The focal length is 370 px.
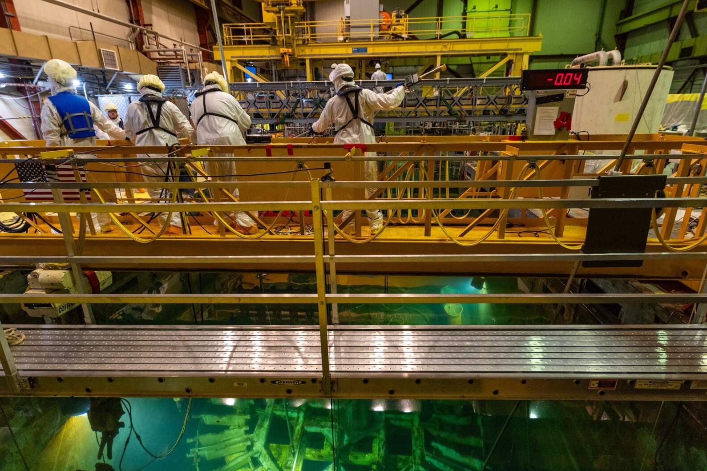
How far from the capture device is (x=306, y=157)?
370 centimetres

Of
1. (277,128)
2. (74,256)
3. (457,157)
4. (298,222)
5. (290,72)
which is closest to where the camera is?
(74,256)

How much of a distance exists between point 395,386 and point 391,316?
115 inches

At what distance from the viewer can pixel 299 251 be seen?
4.11m

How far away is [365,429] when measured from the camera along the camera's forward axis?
11.5ft

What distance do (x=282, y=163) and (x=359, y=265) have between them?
1686 millimetres

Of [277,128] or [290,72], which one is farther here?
[290,72]

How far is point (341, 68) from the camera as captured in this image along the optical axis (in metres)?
4.82

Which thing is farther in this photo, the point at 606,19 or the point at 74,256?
the point at 606,19

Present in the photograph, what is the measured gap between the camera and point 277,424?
353 centimetres

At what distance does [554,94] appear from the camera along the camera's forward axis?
502 centimetres

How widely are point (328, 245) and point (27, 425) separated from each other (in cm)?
333

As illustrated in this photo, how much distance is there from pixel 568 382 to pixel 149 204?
2964mm

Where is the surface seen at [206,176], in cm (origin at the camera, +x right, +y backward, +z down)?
(-164, -410, -65)

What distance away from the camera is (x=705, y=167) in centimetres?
380

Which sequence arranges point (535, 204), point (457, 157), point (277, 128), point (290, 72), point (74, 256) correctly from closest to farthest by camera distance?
point (535, 204) < point (74, 256) < point (457, 157) < point (277, 128) < point (290, 72)

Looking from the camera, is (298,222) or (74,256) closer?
(74,256)

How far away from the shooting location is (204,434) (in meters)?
3.37

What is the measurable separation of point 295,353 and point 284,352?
8 cm

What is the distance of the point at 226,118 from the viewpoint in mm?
5075

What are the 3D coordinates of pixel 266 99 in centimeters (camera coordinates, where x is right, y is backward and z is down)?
(-245, -1040, -377)

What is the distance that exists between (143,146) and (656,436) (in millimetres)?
5919

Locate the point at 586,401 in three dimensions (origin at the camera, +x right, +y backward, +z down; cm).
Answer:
(242, -390, 174)
